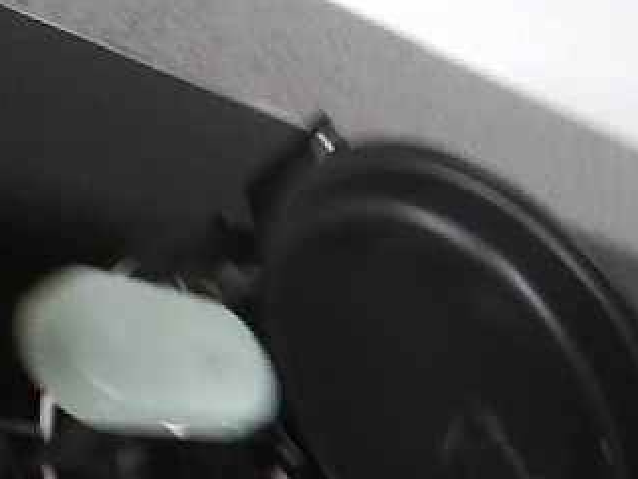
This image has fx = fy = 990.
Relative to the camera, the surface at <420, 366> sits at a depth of 31 centimeters.
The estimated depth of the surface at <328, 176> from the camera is 31 centimeters.
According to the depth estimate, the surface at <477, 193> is 34 centimeters from the camera.
